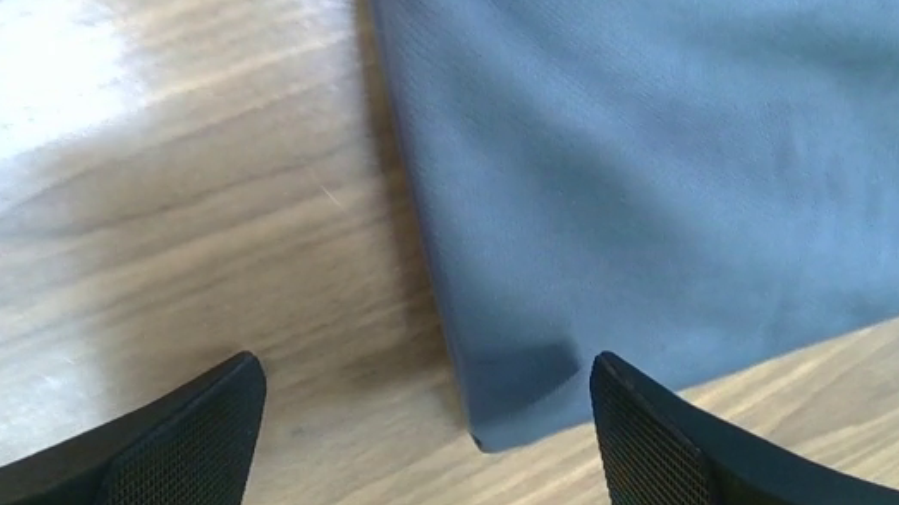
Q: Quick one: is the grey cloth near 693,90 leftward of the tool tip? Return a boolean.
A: false
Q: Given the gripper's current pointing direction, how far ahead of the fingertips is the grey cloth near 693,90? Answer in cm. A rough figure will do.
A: 4
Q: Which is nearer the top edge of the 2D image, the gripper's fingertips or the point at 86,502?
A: the gripper's fingertips
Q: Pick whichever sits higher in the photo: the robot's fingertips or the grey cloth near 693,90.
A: the grey cloth near 693,90
